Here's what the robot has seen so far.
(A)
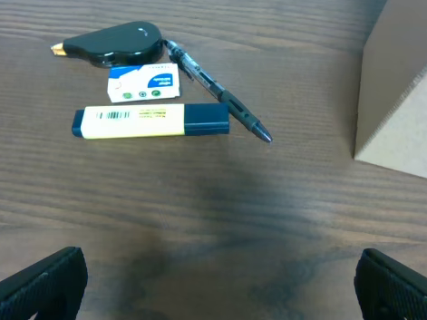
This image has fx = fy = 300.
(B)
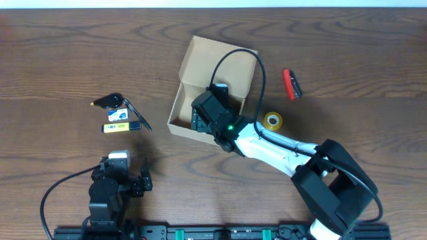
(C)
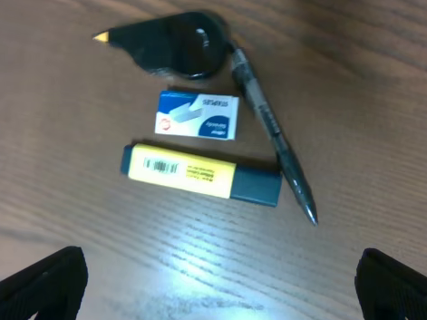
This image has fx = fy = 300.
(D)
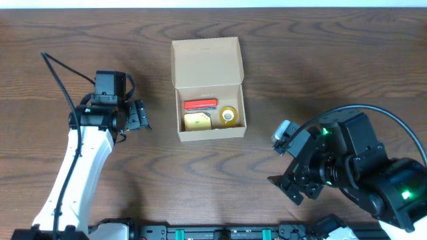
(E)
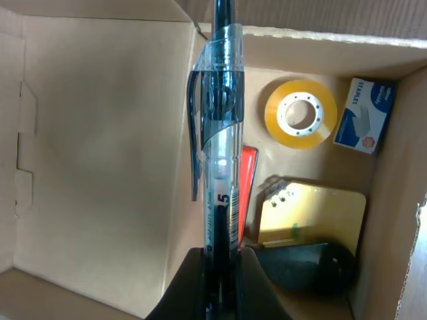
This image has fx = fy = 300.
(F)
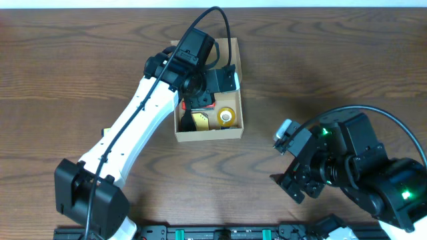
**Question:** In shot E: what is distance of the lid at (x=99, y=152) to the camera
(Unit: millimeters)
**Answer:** 197 millimeters

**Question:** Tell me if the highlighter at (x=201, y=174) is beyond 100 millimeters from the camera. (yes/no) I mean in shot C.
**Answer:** yes

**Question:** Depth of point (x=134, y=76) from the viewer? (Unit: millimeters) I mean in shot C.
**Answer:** 224 millimeters

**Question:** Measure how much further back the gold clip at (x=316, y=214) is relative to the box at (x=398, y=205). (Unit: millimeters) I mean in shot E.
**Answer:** 67 millimeters

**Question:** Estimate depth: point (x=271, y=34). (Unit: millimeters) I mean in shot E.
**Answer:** 155 millimeters

